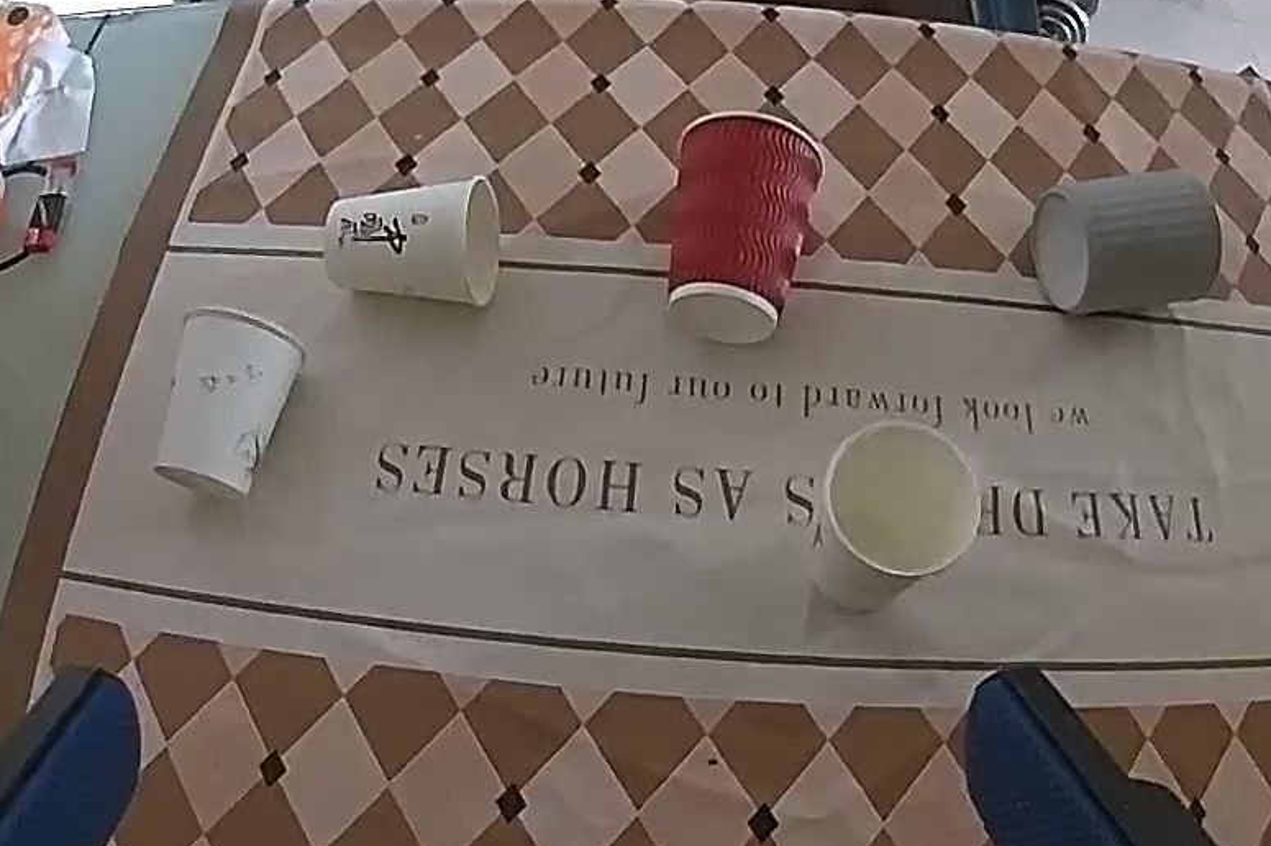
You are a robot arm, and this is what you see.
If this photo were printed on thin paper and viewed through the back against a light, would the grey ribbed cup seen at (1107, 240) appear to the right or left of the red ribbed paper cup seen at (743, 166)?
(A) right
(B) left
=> B
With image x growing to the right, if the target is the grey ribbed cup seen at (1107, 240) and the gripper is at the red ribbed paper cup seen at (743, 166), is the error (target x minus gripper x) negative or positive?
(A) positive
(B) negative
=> A
